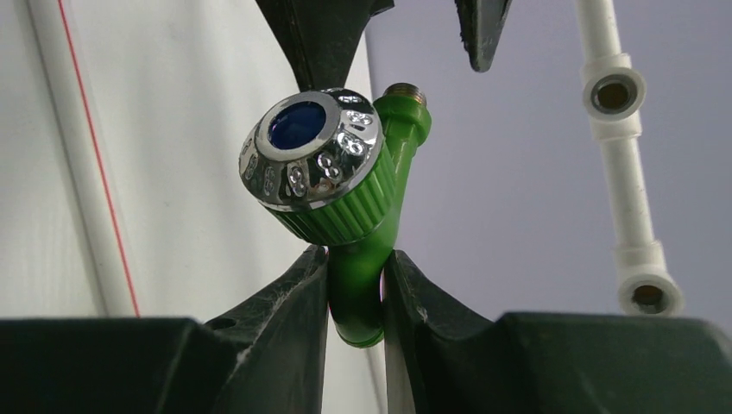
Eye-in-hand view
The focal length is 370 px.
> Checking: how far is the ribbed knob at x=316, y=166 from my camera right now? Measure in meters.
The depth is 0.093 meters.
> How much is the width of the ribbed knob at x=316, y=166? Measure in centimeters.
I'd estimate 4.3 centimeters.
